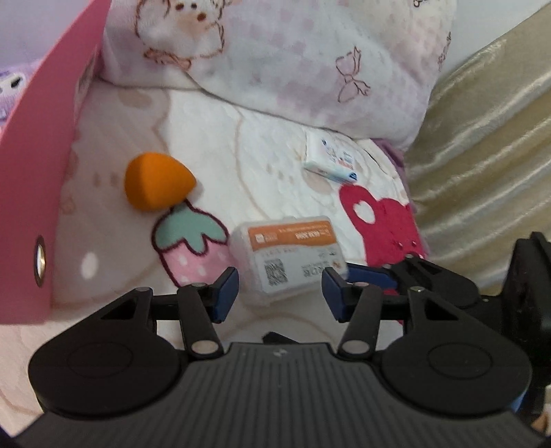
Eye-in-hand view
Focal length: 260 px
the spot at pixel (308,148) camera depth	11.1 in
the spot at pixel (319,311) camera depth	8.5 in
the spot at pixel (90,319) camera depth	2.4 in
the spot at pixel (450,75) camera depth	22.8 in
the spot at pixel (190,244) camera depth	6.9 in
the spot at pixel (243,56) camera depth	8.7 in
